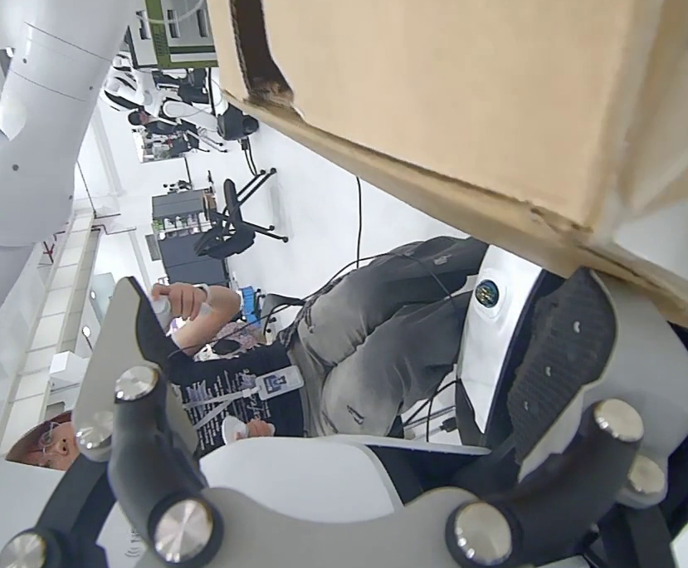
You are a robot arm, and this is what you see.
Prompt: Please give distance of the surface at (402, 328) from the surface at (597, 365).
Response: Approx. 0.74 m

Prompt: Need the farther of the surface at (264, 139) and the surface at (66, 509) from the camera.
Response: The surface at (264, 139)

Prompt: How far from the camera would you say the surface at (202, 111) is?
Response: Approx. 3.03 m

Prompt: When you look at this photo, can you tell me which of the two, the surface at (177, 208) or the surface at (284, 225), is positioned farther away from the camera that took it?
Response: The surface at (177, 208)

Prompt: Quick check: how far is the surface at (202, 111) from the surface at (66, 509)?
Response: Approx. 3.45 m

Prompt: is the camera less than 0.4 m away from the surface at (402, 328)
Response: No

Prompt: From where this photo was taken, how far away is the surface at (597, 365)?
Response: Approx. 0.08 m

